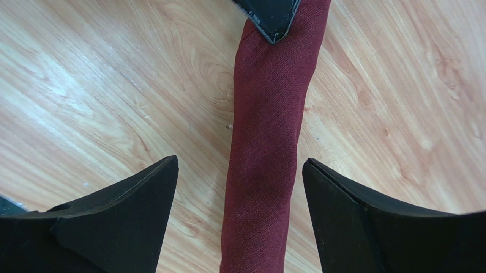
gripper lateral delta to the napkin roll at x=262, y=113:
right 1.6 centimetres
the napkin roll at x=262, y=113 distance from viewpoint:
16.3 centimetres
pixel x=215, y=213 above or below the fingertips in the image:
below
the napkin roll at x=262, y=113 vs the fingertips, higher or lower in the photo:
higher
